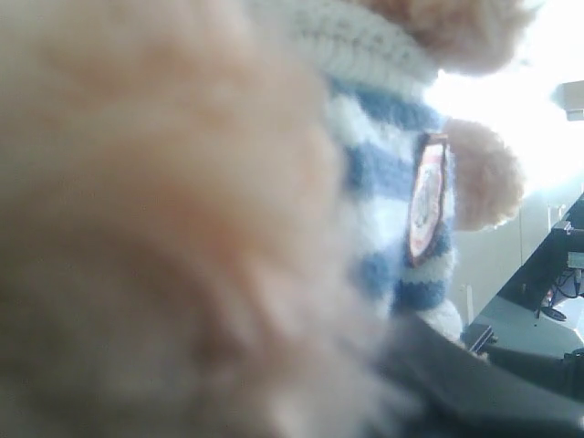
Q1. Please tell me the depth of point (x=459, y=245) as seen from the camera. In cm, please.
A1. Somewhere near 55.6 cm.

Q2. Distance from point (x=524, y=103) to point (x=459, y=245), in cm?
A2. approx 39.6 cm

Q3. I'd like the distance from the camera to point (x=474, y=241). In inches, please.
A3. I'd estimate 23.7 in.

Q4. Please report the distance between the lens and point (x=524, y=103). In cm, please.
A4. I'd say 80.6 cm.

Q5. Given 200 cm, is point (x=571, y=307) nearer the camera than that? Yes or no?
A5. Yes

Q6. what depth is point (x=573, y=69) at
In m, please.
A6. Approximately 1.225 m.

